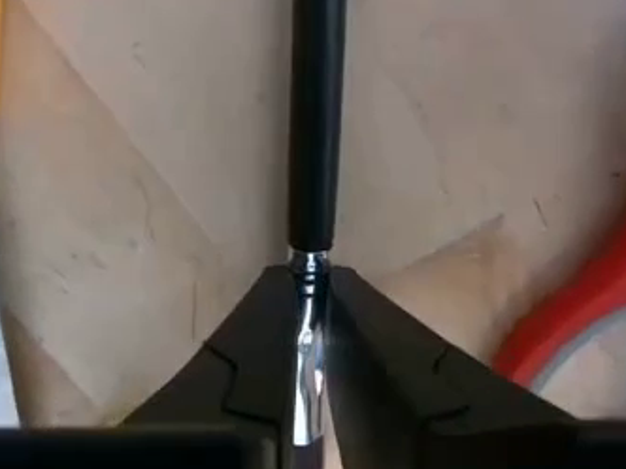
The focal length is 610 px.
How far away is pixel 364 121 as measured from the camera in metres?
0.080

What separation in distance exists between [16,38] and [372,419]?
6.8 cm

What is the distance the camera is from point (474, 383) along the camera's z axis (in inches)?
2.67

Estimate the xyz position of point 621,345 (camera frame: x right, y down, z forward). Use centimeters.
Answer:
(4.3, 1.5, 9.1)

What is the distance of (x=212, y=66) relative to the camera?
78 mm

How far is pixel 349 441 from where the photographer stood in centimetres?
8.7

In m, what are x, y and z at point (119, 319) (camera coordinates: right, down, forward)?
(-0.031, 0.014, 0.097)

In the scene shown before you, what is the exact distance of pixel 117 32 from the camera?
7.7 centimetres

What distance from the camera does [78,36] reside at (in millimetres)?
78

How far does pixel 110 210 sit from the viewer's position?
0.089 meters

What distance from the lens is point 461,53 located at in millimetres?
76

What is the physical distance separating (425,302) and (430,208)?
15 millimetres

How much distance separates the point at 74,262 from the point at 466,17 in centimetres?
6.6

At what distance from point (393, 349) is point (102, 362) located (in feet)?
0.169

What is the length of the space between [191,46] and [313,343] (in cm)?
4.7

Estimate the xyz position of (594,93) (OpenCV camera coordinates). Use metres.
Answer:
(0.034, -0.017, 0.076)

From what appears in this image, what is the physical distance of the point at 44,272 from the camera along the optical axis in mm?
94

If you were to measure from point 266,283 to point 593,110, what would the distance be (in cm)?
5.0
